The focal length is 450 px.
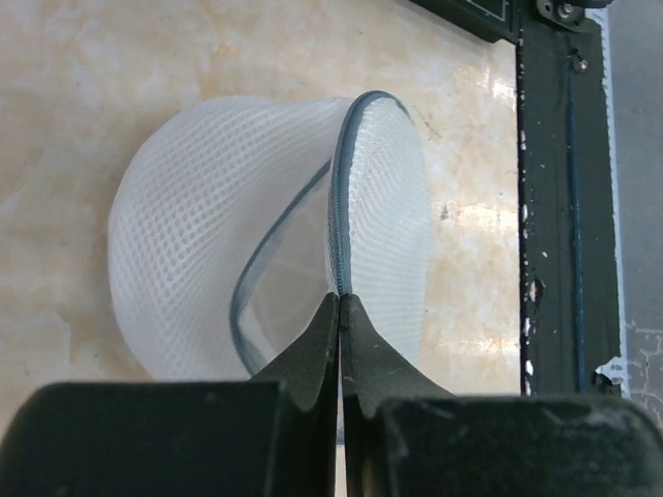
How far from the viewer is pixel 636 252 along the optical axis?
16.73 inches

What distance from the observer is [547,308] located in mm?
366

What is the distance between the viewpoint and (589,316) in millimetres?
382

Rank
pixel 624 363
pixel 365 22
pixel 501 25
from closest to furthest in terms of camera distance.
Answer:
pixel 365 22
pixel 501 25
pixel 624 363

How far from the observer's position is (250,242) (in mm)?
202

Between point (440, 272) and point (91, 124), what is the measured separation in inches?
9.32

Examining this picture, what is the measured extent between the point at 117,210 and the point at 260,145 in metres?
0.070

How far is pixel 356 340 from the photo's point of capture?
4.06 inches

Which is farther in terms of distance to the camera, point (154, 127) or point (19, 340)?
point (154, 127)

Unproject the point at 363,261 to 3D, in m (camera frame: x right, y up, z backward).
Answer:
(0.014, -0.006, -0.194)

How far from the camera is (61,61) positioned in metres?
0.231

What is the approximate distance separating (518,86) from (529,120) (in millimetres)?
33

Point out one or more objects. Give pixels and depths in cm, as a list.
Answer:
- arm bases (558,207): 38.8 cm

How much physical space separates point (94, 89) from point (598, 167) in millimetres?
418

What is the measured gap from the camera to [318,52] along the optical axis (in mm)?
301

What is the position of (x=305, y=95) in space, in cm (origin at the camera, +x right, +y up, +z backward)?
(-1.7, 9.9, -29.2)

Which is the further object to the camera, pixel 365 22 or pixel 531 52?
pixel 531 52

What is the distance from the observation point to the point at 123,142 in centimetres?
23.9
